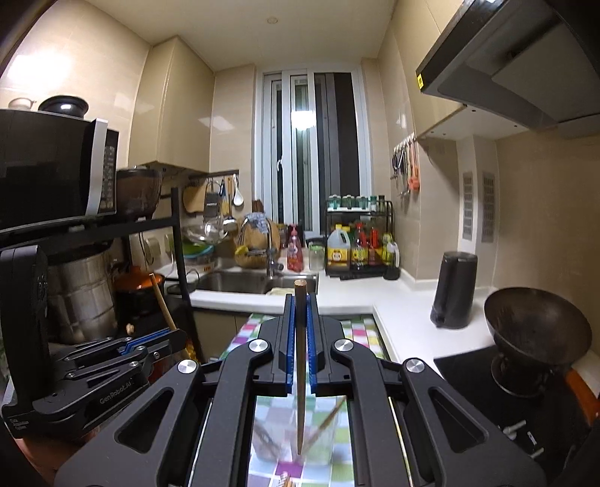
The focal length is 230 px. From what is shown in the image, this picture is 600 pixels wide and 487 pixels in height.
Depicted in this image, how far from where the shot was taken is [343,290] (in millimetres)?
1046

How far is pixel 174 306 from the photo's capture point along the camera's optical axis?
85.1 centimetres

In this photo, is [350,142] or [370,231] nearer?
[370,231]

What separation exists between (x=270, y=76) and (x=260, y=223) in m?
1.174

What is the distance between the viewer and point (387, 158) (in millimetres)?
1312

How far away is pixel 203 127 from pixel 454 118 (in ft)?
4.639

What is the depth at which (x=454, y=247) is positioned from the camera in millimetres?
896

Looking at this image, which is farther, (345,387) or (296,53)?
(296,53)

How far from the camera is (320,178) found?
58.04 inches

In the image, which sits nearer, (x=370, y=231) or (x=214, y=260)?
(x=370, y=231)

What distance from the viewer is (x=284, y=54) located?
119.6cm

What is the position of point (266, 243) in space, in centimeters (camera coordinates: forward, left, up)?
(131.3, 18.8, 1.0)

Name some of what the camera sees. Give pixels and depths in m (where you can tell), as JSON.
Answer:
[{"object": "dark wok", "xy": [536, 326]}, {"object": "steel pot", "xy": [80, 296]}, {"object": "clear glass jar", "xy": [296, 435]}, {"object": "dark grey kettle", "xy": [453, 289], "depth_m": 0.591}, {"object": "low grey range hood", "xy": [517, 64]}, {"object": "black metal shelf rack", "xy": [176, 240], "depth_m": 0.868}]

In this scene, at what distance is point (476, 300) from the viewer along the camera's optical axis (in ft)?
2.543

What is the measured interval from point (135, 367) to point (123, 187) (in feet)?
2.400

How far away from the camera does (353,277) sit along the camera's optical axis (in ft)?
4.017

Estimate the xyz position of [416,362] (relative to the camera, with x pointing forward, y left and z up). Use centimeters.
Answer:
(6.5, -4.0, -4.0)

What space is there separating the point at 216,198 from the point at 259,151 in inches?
17.37
